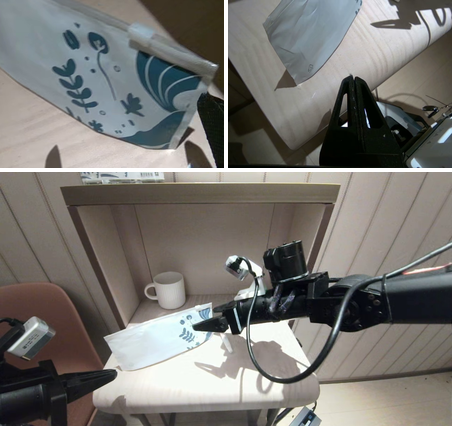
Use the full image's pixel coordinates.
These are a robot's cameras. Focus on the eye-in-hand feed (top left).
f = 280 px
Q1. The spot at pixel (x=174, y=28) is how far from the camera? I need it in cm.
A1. Its depth is about 25.1 cm.

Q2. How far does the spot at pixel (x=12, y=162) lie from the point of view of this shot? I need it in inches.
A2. Close to 8.3 in.

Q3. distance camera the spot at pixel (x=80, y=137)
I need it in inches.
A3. It's about 8.5 in away.

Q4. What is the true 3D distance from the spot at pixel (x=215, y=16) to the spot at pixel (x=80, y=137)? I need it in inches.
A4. Just about 6.0 in.

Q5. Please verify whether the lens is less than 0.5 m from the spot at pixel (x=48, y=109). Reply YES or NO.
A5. YES.

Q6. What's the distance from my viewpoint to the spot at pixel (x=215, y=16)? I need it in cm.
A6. I'd estimate 25.1 cm.

